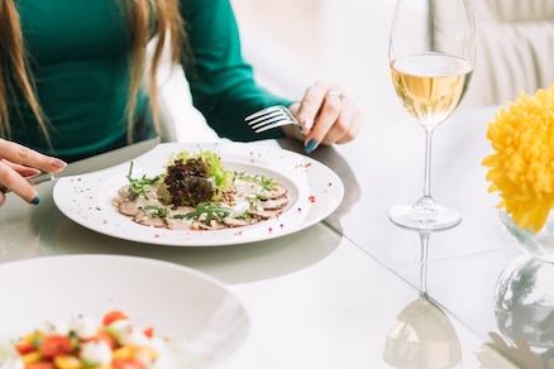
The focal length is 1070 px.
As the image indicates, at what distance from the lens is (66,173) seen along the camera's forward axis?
4.52 feet

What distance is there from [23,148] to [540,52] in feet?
4.13

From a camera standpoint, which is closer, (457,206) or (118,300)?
(118,300)

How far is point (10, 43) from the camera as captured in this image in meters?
1.70

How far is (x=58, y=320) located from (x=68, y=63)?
3.11 feet

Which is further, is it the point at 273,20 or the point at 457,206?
the point at 273,20

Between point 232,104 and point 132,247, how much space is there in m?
0.69

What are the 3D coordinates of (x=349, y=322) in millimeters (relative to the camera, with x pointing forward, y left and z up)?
(991, -68, -129)

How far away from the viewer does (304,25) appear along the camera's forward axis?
4715 millimetres

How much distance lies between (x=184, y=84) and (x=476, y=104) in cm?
166

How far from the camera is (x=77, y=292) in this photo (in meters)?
0.97

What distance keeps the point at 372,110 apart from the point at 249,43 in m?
1.11

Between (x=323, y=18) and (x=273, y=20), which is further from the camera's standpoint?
(x=273, y=20)

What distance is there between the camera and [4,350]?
870mm

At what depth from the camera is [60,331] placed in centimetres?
84

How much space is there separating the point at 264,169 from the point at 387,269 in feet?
0.89

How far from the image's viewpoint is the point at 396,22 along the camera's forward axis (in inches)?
45.9

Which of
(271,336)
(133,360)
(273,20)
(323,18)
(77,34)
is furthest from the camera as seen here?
(273,20)

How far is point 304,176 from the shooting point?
4.27 feet

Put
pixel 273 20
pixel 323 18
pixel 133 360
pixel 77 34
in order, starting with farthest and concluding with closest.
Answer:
1. pixel 273 20
2. pixel 323 18
3. pixel 77 34
4. pixel 133 360

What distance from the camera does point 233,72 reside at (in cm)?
186

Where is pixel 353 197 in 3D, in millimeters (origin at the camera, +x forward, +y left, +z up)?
(1297, -93, -16)

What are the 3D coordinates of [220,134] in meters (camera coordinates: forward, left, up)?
(1.81, 0.10, 0.08)
